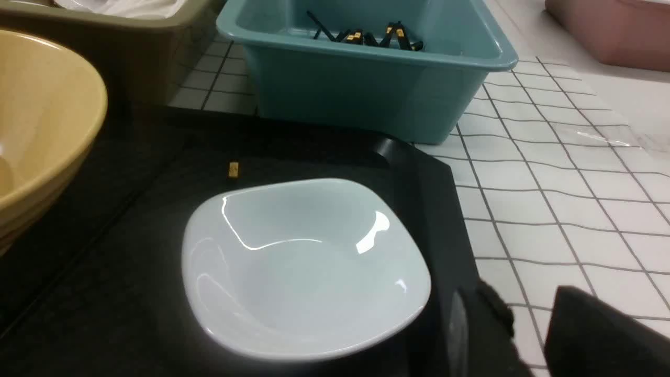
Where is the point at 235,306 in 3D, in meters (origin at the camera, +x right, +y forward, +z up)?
(-0.054, 0.236, -0.054)

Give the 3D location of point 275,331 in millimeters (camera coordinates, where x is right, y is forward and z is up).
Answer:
(-34, 231, -66)

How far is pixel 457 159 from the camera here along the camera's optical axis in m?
0.409

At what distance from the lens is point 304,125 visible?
0.394 metres

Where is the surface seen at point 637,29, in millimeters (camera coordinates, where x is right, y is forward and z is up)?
(370, 602, 212)

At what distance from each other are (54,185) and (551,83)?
0.536 m

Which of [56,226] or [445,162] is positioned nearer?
[56,226]

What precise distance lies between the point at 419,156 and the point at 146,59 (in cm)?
22.2

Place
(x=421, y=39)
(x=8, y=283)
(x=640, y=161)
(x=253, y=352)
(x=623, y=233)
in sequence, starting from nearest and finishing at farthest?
(x=253, y=352)
(x=8, y=283)
(x=623, y=233)
(x=640, y=161)
(x=421, y=39)

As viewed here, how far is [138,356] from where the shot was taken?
0.228 metres

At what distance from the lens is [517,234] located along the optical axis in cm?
33.7

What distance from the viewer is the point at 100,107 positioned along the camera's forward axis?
0.791 feet

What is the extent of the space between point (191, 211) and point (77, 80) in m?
0.101

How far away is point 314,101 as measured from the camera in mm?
384

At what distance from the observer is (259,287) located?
25.5cm

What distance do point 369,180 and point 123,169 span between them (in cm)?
18.0

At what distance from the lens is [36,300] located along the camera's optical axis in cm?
24.7

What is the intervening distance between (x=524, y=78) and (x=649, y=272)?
0.318 metres

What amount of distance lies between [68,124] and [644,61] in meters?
0.677

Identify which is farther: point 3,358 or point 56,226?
point 56,226

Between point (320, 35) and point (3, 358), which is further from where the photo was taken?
point (320, 35)

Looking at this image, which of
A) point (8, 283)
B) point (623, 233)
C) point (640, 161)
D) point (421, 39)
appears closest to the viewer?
point (8, 283)

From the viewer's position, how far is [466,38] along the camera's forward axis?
45.2 cm
